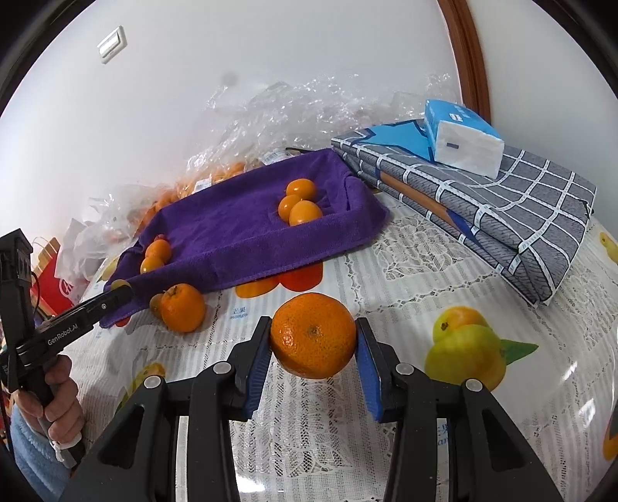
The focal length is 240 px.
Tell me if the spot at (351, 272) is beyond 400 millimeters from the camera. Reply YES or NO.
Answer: NO
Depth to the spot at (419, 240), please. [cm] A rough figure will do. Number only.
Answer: 19
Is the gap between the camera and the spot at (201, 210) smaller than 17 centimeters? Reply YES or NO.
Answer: NO
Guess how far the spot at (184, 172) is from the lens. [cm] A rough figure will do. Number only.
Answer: 47
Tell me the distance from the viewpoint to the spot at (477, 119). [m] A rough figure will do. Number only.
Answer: 0.21
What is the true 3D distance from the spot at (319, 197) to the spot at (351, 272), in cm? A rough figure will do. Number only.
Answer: 13
